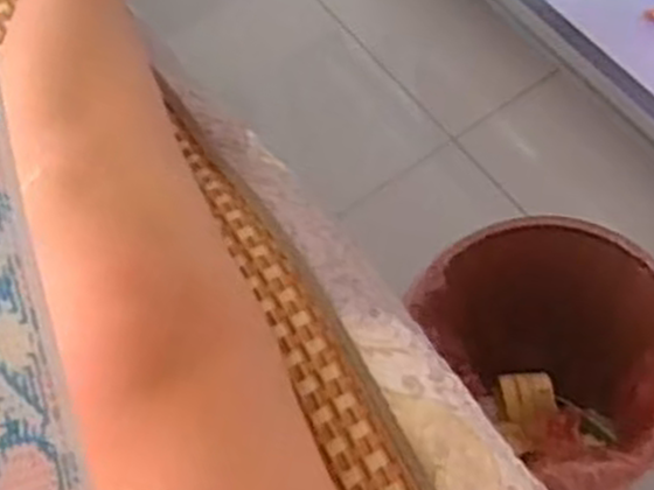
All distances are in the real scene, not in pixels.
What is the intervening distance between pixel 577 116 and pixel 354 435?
76.5 centimetres

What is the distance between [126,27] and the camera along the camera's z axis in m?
0.62

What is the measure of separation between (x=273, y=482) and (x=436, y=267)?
1.159 ft

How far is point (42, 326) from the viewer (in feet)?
0.68

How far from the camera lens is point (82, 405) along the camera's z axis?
0.41 metres

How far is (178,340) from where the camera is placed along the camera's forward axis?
444mm

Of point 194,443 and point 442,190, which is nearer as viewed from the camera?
point 194,443

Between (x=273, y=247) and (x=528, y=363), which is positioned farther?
(x=528, y=363)

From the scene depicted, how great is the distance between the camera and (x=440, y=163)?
3.792 feet

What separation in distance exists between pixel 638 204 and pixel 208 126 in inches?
24.83

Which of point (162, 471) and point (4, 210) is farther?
point (162, 471)

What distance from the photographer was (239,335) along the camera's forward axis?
469mm

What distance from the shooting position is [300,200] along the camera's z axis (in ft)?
2.10

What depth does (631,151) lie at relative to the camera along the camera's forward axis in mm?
1118

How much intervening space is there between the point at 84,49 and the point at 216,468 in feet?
0.99

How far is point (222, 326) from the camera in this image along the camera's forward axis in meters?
0.46

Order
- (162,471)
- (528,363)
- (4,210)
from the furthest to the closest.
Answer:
(528,363)
(162,471)
(4,210)

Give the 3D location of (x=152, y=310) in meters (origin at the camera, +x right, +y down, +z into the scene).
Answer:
(-0.083, 0.032, 0.444)

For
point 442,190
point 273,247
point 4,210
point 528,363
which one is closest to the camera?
point 4,210

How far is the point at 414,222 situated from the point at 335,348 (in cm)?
63.9

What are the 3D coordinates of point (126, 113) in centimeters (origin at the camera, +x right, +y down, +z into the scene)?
(-12.0, -8.0, 56.2)

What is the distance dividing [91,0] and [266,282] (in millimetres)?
238

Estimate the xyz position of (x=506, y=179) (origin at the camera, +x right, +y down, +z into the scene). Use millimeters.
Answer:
(245, -90, 1231)
